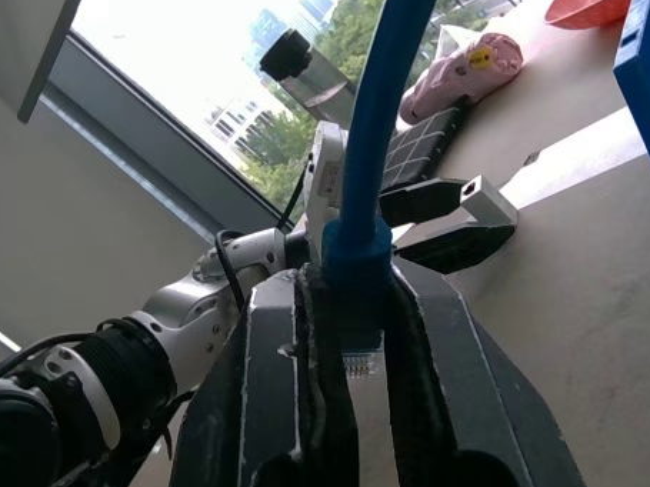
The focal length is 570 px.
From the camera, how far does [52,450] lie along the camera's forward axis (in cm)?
27.3

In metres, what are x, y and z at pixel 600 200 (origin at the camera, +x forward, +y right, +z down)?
(0.296, 0.140, -0.022)

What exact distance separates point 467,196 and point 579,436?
155mm

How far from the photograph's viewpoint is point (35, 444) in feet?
0.878

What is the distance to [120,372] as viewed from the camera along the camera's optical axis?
0.307m

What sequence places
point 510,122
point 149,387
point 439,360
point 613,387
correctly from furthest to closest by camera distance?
point 510,122
point 149,387
point 613,387
point 439,360

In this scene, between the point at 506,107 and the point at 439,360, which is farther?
the point at 506,107

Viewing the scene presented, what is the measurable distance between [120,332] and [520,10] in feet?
1.781

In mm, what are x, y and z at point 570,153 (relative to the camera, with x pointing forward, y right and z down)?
(348, 147, -55)

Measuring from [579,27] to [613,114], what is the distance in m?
0.125

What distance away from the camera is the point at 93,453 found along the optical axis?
29.2 cm

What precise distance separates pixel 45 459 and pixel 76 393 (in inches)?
1.34

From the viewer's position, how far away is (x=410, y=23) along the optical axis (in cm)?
6.7

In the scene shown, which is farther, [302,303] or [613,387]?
[613,387]

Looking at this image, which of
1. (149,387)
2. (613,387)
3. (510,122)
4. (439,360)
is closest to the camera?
(439,360)

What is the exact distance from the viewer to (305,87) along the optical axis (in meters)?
0.668

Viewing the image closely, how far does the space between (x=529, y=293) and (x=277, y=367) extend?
0.833 ft

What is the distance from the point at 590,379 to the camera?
23.1cm

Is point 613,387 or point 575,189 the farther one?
point 575,189

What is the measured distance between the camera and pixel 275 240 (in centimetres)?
37.7

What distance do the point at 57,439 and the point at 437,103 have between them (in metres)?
0.457

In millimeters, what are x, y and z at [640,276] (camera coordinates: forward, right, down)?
(245, 131, 13)

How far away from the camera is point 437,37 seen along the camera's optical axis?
818 millimetres
